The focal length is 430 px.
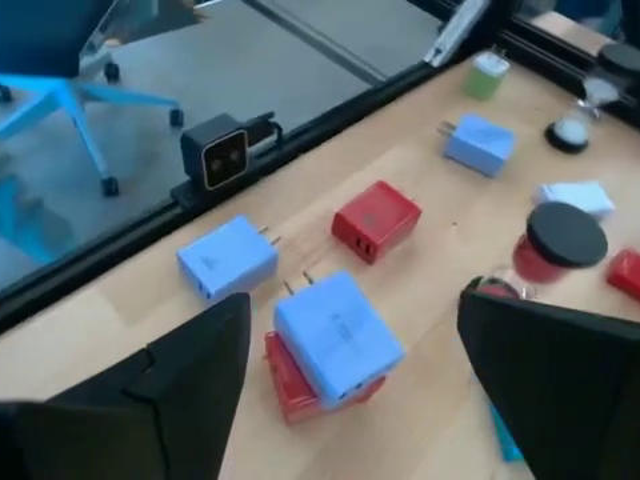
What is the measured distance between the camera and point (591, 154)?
1.528 ft

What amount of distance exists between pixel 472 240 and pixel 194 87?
1.673 metres

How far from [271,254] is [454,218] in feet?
0.573

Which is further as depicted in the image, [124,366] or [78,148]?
[78,148]

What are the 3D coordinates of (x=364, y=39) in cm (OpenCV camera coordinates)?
(22.7, -101.7, 218.8)

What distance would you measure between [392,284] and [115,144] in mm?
1434

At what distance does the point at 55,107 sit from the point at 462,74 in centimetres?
137.2

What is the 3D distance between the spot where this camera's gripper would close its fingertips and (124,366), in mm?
59

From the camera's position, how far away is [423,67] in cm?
52.3

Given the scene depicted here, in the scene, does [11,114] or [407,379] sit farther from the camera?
[11,114]

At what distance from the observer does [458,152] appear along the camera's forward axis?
42.0 cm

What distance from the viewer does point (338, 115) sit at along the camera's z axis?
0.445 meters

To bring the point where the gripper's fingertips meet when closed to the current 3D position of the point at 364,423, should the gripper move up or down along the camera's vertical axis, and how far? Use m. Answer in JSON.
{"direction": "down", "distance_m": 0.096}

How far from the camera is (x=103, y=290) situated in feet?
0.988

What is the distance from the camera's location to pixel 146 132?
1551 millimetres

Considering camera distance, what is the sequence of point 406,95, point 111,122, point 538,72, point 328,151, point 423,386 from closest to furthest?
1. point 423,386
2. point 328,151
3. point 406,95
4. point 538,72
5. point 111,122

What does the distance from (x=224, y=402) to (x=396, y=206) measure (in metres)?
0.277

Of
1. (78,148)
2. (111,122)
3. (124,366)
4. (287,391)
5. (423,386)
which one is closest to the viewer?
(124,366)

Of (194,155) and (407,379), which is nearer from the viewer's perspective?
(407,379)

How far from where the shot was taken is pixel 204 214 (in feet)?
1.165

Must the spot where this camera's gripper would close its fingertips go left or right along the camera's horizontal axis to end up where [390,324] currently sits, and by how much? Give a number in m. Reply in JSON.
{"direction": "right", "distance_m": 0.040}

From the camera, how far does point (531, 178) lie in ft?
1.406

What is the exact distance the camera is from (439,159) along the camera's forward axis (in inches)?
16.84

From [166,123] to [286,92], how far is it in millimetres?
527

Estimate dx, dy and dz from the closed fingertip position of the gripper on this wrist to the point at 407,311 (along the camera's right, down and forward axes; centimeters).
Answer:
(5.4, 3.5, 21.2)

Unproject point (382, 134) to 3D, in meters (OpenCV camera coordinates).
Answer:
(0.063, -0.108, 0.440)

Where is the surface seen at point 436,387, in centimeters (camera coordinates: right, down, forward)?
(7.8, 9.8, 29.0)
